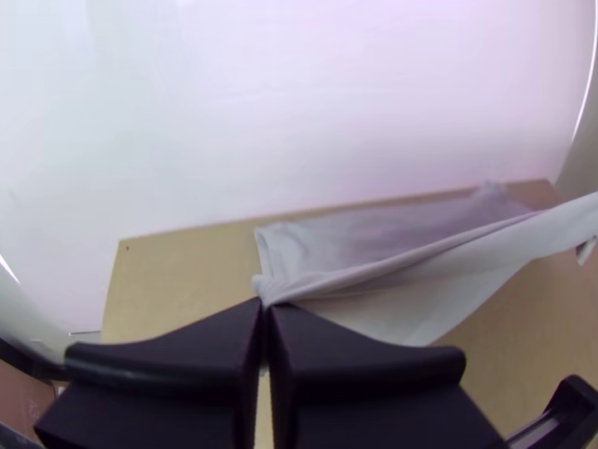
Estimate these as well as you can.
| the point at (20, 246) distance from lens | 41.1 centimetres. |
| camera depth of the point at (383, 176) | 54.7 centimetres. |
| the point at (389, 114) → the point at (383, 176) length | 13.0 centimetres. |
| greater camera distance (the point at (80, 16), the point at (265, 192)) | The point at (265, 192). |
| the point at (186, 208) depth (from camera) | 48.5 centimetres. |
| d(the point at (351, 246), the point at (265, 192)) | 17.8 centimetres. |
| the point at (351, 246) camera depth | 46.5 centimetres. |
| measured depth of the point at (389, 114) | 46.0 centimetres. |
